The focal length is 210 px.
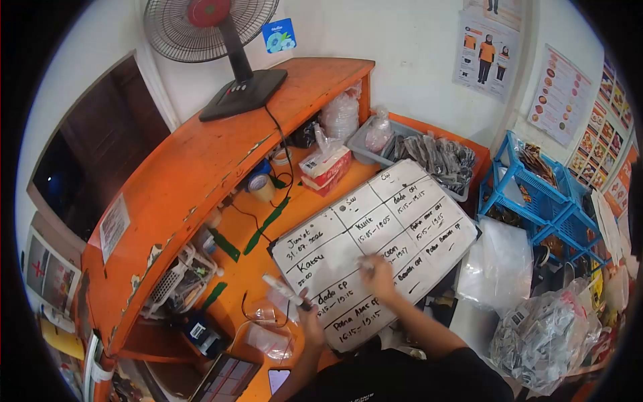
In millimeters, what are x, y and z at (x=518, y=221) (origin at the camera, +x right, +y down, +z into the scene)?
(800, 52, 608)

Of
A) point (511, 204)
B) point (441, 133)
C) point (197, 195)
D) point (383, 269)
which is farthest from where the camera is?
point (441, 133)

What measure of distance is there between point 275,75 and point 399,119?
0.56 m

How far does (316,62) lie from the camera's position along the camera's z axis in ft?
2.31

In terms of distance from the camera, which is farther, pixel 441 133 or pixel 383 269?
pixel 441 133

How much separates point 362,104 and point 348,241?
60.1 centimetres

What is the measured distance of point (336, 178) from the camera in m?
0.80

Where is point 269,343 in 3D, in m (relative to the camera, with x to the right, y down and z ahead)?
(-0.188, 0.401, 0.498)

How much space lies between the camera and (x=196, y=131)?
1.598 feet

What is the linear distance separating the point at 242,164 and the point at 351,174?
0.53 meters

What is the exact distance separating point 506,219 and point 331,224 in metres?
0.70

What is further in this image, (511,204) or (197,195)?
(511,204)

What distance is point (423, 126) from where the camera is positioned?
79.4cm

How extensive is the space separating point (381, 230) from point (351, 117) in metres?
0.48

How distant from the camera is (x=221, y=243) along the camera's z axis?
74.6cm

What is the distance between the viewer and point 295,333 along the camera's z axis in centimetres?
52.5

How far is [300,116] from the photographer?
47.8 cm

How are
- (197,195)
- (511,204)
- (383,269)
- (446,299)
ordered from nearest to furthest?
(197,195) → (383,269) → (511,204) → (446,299)

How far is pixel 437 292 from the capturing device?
3.122ft

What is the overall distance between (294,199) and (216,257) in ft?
1.32

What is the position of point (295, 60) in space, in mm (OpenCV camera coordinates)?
(-172, -706, 779)

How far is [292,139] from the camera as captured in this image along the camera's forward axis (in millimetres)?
979
